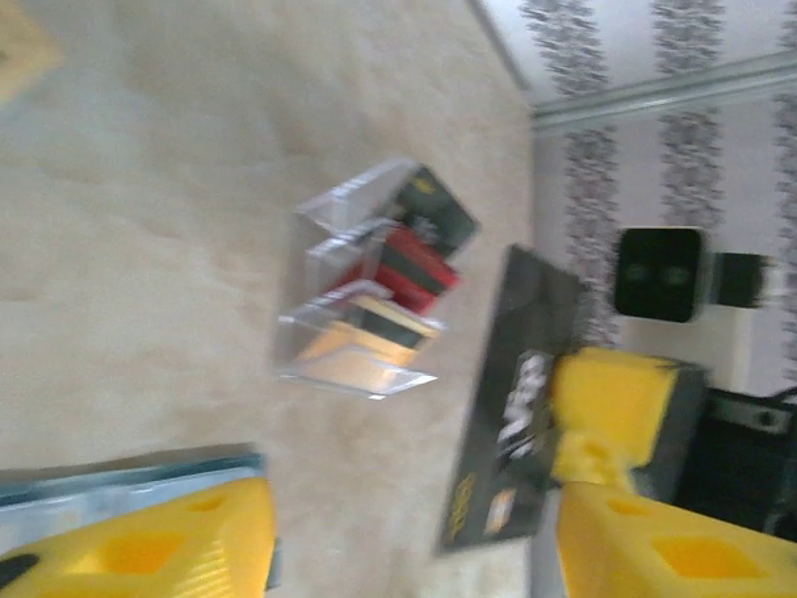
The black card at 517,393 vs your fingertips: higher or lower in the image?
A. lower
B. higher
B

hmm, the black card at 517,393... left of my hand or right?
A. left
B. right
B

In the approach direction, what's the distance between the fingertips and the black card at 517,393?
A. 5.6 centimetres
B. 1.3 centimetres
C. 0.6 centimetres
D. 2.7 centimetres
A

